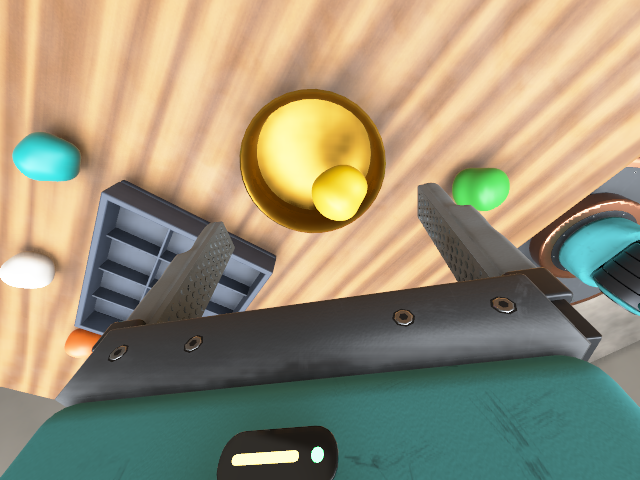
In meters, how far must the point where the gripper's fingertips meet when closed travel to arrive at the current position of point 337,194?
0.068

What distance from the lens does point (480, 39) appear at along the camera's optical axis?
0.228m

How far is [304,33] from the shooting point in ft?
0.745

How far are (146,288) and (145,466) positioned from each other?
15.14 inches

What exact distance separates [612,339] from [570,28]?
243.4 centimetres

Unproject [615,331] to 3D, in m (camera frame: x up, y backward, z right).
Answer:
(-0.588, -1.686, 1.898)

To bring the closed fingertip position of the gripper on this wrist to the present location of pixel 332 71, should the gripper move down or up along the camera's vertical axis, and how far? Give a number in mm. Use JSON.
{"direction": "up", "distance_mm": 143}

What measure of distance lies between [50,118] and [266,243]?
10.00 inches

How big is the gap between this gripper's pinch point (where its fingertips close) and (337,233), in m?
0.190

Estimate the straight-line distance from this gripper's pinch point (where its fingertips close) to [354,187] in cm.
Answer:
7.9

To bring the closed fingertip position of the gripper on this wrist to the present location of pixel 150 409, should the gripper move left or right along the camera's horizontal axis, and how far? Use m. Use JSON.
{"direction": "left", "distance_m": 0.033}

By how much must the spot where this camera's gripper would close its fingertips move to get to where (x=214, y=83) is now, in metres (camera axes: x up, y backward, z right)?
(0.136, -0.096, -0.099)

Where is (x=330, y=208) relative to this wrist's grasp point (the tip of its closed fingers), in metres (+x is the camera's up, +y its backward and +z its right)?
(0.014, -0.067, 0.009)

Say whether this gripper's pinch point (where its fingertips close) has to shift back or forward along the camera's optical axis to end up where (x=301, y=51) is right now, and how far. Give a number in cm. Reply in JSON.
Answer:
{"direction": "forward", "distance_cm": 8.2}

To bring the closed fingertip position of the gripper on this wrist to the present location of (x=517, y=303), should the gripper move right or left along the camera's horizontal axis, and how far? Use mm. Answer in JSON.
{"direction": "right", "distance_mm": 42}

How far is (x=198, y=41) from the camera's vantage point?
0.757 ft

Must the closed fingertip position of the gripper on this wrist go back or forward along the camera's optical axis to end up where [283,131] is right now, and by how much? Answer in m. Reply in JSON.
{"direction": "forward", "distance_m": 0.115}

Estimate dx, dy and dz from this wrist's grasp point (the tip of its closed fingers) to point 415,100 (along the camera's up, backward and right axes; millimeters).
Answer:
(123, -103, 93)

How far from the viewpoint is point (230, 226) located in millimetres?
337

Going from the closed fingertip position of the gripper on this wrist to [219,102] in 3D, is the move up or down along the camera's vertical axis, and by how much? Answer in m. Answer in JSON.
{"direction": "up", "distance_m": 0.123}
